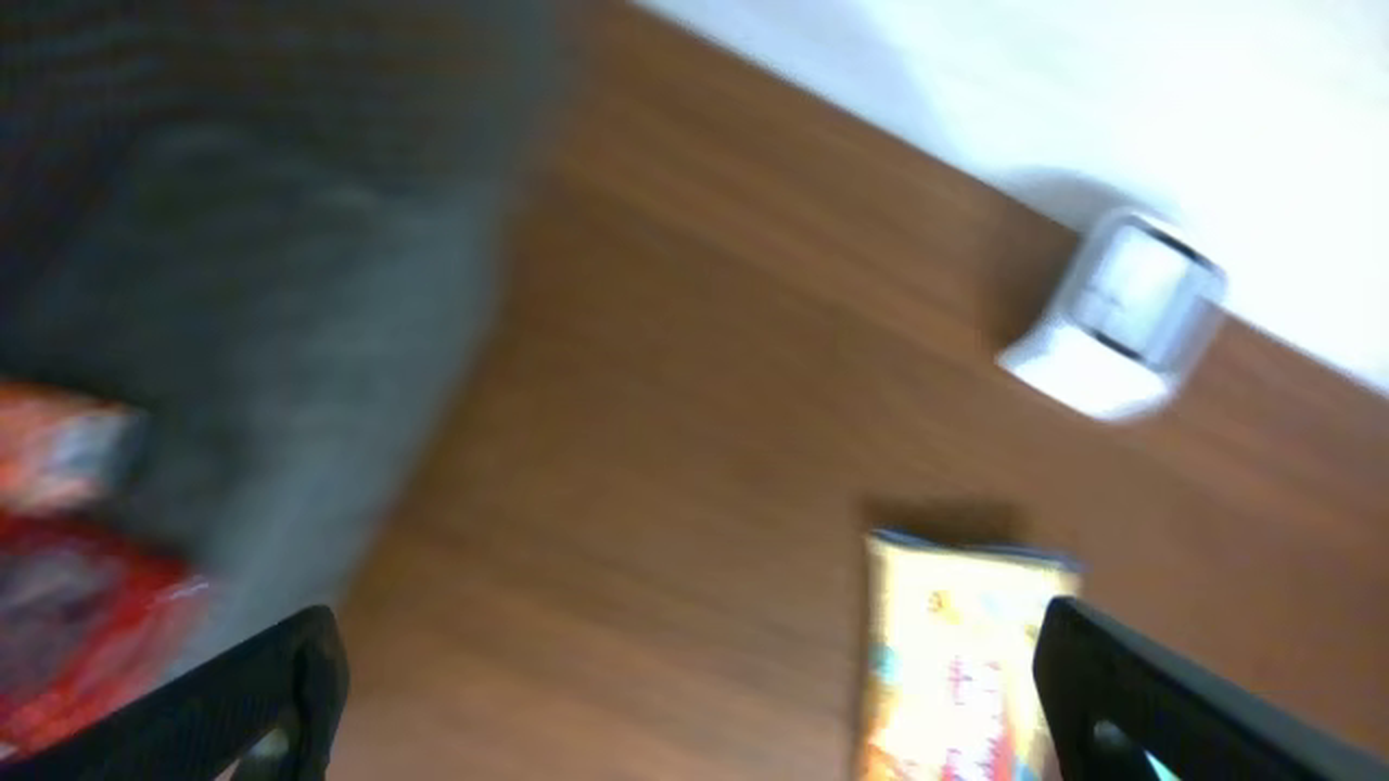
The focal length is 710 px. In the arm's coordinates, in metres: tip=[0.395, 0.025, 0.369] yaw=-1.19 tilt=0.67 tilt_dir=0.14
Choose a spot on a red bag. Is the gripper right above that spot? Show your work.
Red bag: pixel (98, 599)
Spot straight below the gripper: (584, 548)
Offset right in the picture ≈ -0.257 m
Offset up in the picture ≈ -0.029 m
Picture right, in the arm's axes = (cos(yaw), sin(yaw)) = (cos(-1.19), sin(-1.19)) = (0.372, -0.928)
Picture up, in the arm's axes = (-sin(yaw), cos(yaw)) = (0.928, 0.372)
Move = offset right × picture right + offset up × picture up = -0.257 × (0.372, -0.928) + (-0.029) × (0.928, 0.372) = (-0.123, 0.228) m
Target = tip + move = (0.395, 0.025) + (-0.123, 0.228) = (0.272, 0.253) m
Distance to move = √((-0.123)² + 0.228²) = 0.259 m
Lined up (within 0.02 m)? 0.259 ≥ 0.02, so no
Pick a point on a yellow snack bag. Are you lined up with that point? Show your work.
Yellow snack bag: pixel (951, 708)
Spot straight below the gripper: (584, 548)
Offset right in the picture ≈ 0.237 m
Offset up in the picture ≈ -0.099 m
Picture right, in the arm's axes = (cos(yaw), sin(yaw)) = (cos(-1.19), sin(-1.19)) = (0.372, -0.928)
Picture up, in the arm's axes = (-sin(yaw), cos(yaw)) = (0.928, 0.372)
Move = offset right × picture right + offset up × picture up = 0.237 × (0.372, -0.928) + (-0.099) × (0.928, 0.372) = (-0.004, -0.257) m
Target = tip + move = (0.395, 0.025) + (-0.004, -0.257) = (0.391, -0.232) m
Distance to move = √((-0.004)² + (-0.257)²) = 0.257 m
Lined up (within 0.02 m)? 0.257 ≥ 0.02, so no
